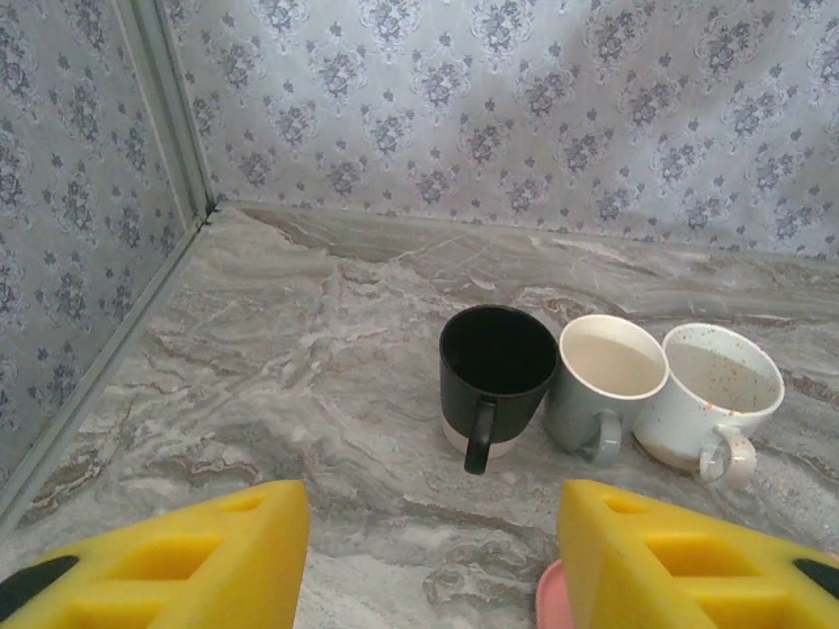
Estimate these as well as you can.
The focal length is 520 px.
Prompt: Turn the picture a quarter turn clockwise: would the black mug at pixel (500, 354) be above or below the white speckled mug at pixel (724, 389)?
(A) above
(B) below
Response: A

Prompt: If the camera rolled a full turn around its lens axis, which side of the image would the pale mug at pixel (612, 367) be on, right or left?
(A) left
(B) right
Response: B

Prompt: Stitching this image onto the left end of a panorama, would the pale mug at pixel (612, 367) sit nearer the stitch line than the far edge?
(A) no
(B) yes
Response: B

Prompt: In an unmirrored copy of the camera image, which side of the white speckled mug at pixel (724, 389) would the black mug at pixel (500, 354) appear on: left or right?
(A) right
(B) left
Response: B

